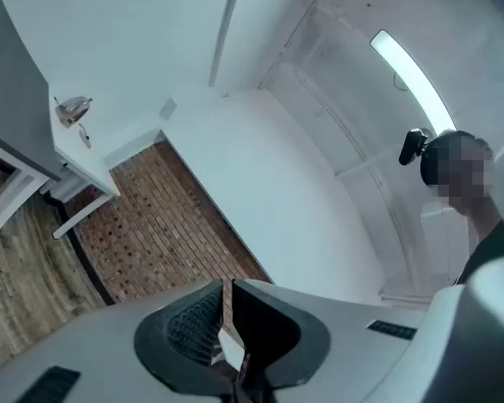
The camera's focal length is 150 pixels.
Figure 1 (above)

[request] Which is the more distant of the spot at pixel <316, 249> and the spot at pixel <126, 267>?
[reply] spot at pixel <316, 249>
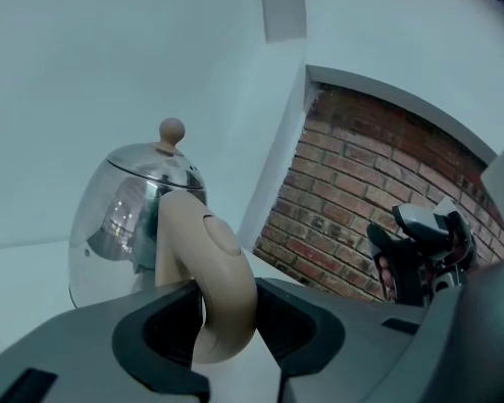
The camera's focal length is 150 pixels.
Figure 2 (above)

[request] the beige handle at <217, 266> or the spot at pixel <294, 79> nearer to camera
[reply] beige handle at <217, 266>
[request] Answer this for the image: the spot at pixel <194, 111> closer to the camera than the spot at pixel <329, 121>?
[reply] yes
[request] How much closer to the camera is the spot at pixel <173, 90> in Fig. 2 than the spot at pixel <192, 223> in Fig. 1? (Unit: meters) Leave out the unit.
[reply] 1.0
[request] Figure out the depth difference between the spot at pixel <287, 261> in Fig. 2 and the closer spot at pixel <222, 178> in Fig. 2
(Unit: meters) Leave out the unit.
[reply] 0.1
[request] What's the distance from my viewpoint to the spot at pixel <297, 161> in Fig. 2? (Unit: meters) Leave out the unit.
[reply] 0.5
